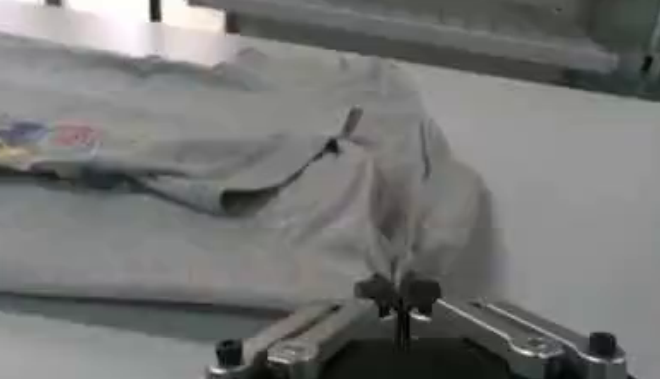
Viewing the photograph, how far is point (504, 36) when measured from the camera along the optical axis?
110.6 cm

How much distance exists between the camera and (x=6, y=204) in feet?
0.913

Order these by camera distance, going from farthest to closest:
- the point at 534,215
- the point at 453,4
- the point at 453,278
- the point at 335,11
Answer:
the point at 453,4 > the point at 335,11 > the point at 534,215 > the point at 453,278

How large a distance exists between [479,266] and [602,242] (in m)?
0.089

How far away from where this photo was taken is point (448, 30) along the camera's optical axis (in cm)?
110.1

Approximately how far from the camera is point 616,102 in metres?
0.567

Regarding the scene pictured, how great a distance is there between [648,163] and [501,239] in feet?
0.663

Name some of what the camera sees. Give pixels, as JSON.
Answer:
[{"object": "cloth", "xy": [403, 215]}]

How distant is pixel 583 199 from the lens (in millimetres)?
368

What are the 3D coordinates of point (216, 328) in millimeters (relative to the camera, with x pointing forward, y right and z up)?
(234, -45, -56)

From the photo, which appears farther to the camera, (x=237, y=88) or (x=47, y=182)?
(x=237, y=88)

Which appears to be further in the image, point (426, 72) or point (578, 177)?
point (426, 72)

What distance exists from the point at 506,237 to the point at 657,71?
33.94 inches

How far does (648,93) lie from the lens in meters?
0.993

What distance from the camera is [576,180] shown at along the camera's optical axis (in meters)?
0.394

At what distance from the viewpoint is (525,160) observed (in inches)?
16.29

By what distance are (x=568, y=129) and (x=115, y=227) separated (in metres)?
0.381

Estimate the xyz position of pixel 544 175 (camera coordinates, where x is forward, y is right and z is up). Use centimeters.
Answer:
(39.4, 15.6, 1.0)
